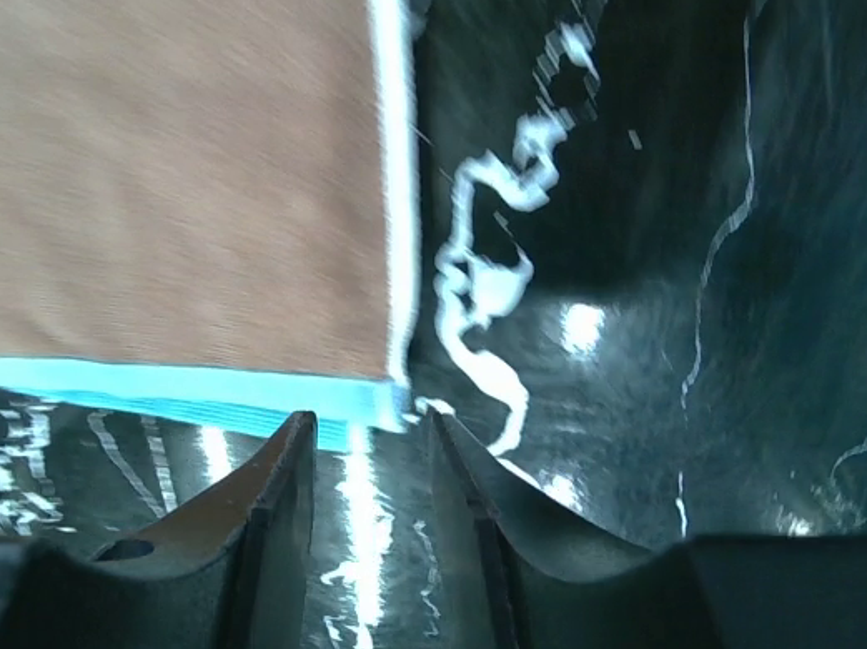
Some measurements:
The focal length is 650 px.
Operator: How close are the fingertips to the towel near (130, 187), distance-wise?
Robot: 9.6 centimetres.
